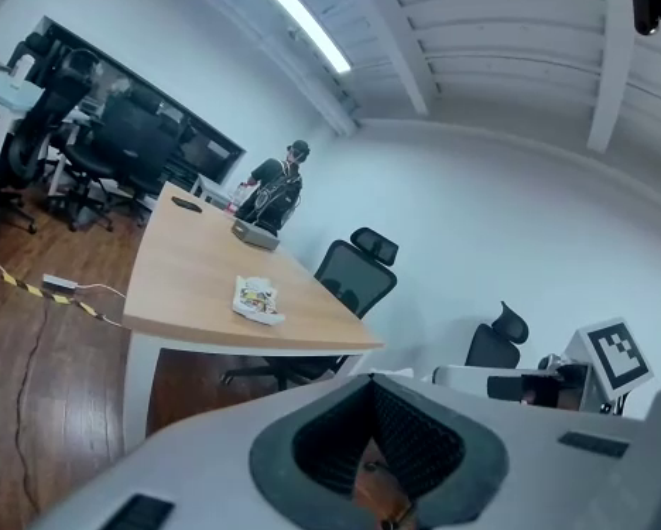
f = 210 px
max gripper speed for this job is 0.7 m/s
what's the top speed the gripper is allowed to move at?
0.7 m/s

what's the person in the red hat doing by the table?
the hat is black, not red

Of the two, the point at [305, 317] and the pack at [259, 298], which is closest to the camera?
pack at [259, 298]

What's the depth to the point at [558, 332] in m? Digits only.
0.83

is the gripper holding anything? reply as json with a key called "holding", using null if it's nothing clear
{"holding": null}

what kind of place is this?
an office-like room with a wood floor

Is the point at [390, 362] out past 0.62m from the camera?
Yes.

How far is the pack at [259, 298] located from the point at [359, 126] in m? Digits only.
3.14

